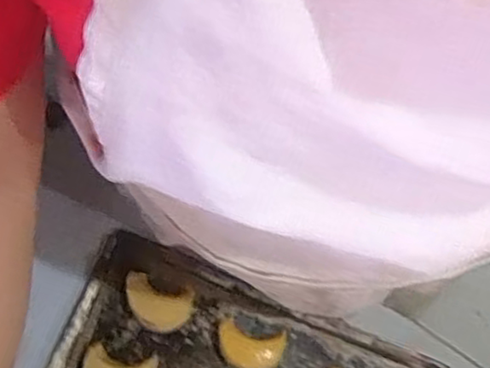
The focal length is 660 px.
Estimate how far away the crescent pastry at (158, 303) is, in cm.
59.8
